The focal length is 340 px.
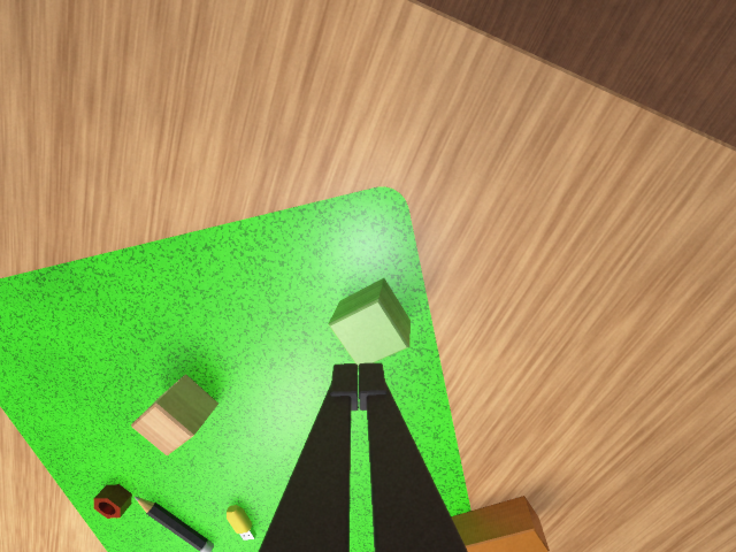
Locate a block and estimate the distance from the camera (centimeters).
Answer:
(372, 323), 17.9 centimeters

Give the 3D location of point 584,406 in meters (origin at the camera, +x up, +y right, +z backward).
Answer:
(-0.084, 0.139, -0.217)

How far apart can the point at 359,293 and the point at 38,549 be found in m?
0.496

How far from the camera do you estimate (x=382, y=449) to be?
0.288ft

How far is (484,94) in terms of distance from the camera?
163 mm

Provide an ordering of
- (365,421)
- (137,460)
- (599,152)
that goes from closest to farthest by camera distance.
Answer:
1. (599,152)
2. (365,421)
3. (137,460)

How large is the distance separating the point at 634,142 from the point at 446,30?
104mm

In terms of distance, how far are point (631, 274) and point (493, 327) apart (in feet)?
0.254

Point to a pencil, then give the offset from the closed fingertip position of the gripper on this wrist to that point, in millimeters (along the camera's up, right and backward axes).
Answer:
(176, 526), offset (-194, -173, -181)

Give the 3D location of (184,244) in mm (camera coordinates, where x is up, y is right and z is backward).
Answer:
(20, -116, -214)

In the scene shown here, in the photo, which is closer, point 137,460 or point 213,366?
point 213,366

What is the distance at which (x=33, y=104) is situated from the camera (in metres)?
0.195

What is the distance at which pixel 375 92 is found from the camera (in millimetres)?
169

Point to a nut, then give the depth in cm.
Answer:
(114, 497), 30.3 cm

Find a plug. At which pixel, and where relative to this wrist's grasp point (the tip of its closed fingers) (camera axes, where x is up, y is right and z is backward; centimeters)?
(240, 522), offset (-17.7, -10.6, -16.3)

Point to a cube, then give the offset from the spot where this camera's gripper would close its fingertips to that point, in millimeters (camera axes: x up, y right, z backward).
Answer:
(175, 415), offset (-57, -126, -97)

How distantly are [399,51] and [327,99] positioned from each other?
0.136ft

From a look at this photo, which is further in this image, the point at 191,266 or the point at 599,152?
the point at 191,266

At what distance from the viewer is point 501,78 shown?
0.525 ft

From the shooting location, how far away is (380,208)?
18.9 centimetres

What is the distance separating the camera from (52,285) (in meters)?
0.240

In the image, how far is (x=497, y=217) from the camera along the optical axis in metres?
0.183
